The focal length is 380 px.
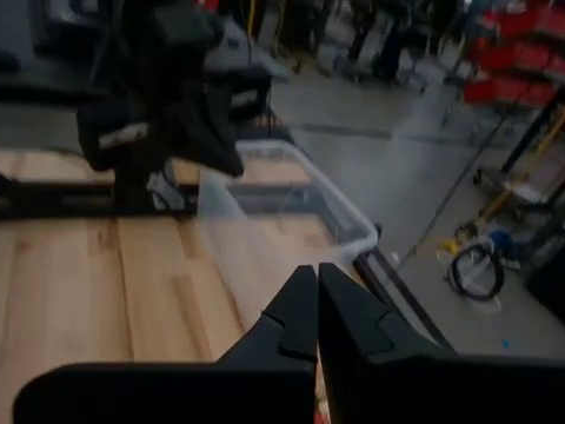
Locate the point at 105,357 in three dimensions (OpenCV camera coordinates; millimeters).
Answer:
(-207, 170, 436)

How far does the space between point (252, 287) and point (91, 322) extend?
0.677 ft

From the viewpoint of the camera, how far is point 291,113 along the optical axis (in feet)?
11.111

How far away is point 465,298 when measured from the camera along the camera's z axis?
210.8 cm

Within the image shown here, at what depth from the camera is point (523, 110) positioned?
3.641 metres

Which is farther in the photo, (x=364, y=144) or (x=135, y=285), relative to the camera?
(x=364, y=144)

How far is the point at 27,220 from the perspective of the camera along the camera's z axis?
1.814 feet

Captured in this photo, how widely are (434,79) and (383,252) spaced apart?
151.13 inches

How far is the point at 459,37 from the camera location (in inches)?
187.60

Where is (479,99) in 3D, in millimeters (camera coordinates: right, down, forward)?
(1926, -1101, 3799)

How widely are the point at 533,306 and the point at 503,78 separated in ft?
7.599

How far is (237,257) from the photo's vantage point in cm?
52.3

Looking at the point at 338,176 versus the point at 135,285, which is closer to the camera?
the point at 135,285

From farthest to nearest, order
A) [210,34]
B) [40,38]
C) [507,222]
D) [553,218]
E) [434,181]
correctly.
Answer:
[434,181]
[507,222]
[553,218]
[40,38]
[210,34]

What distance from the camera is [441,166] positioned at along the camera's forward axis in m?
3.428

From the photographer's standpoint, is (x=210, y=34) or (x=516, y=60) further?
(x=516, y=60)

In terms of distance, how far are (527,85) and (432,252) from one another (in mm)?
2253

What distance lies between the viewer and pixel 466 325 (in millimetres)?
1944

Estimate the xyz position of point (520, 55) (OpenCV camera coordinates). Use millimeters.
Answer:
(2145, -1407, 3503)

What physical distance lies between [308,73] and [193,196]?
4083mm

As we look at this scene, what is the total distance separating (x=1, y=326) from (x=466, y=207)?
305.3 cm

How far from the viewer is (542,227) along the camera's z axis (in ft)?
8.381

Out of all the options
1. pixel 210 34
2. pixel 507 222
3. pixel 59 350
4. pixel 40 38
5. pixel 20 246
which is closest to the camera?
pixel 210 34
